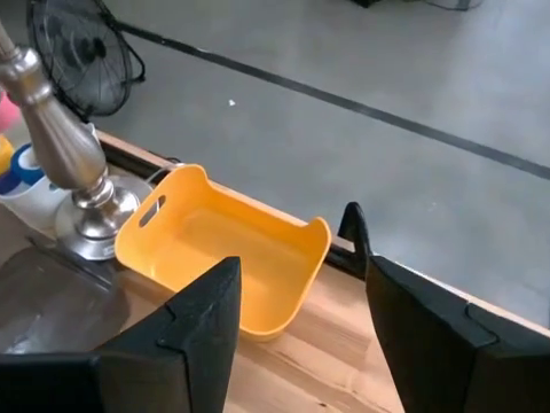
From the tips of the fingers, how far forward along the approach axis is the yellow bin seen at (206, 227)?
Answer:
34.1 cm.
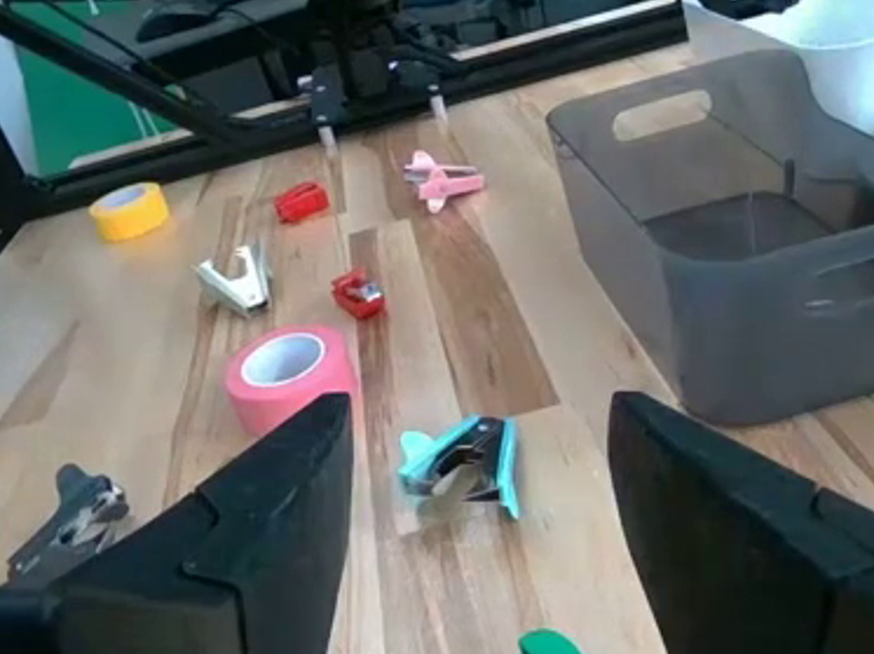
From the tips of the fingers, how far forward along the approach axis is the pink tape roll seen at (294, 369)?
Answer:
25.0 cm.
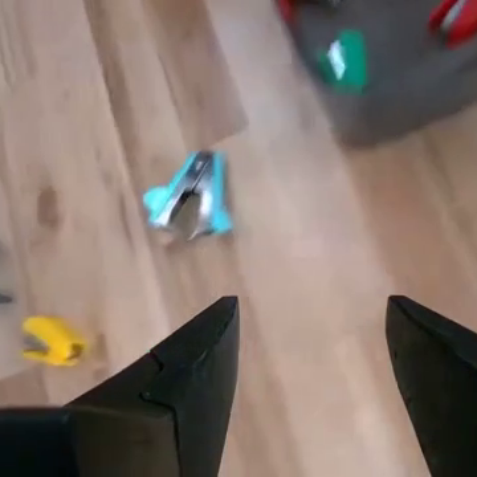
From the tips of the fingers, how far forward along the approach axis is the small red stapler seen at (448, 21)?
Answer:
16.7 cm.
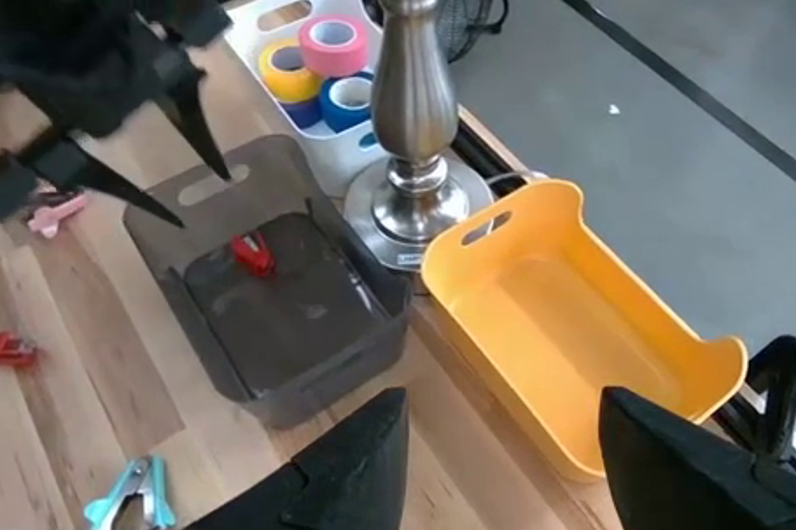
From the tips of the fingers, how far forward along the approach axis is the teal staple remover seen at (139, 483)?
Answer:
21.5 cm.
